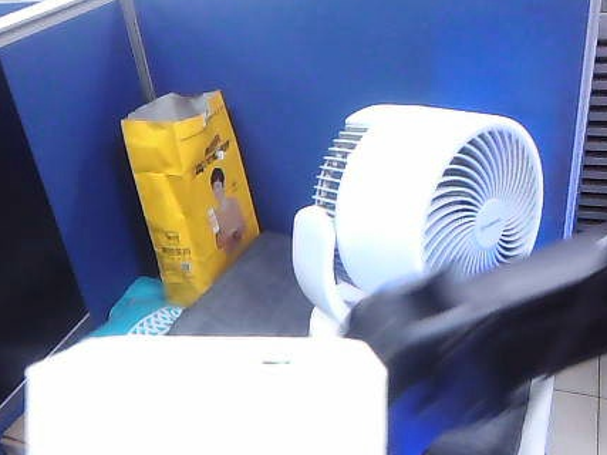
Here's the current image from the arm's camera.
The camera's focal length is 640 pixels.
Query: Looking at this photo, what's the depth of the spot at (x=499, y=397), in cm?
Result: 28.0 centimeters
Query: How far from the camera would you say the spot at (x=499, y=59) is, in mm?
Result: 757 millimeters
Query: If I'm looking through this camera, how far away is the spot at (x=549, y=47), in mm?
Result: 729 millimeters
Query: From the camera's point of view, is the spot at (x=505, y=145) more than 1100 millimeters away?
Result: no
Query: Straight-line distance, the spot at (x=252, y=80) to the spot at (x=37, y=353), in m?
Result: 0.461 meters
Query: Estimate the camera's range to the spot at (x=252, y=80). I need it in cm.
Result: 89.4 centimeters
